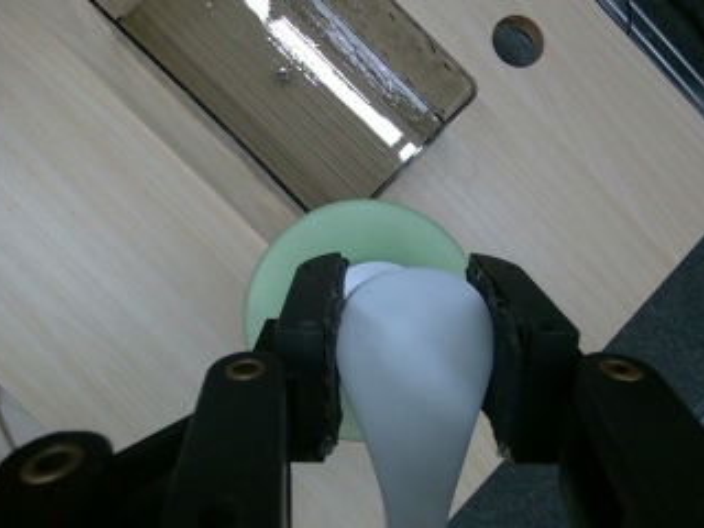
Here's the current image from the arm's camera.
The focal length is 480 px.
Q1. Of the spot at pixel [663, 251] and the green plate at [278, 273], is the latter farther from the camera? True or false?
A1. false

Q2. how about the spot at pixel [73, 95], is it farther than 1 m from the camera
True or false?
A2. false

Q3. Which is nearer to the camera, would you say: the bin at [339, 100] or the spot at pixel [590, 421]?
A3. The spot at pixel [590, 421], I think.

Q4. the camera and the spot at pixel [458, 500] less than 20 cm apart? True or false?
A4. false

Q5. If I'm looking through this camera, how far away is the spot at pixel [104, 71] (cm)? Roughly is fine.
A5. It's about 40 cm away.

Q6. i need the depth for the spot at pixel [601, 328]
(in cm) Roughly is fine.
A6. Estimated at 42 cm.

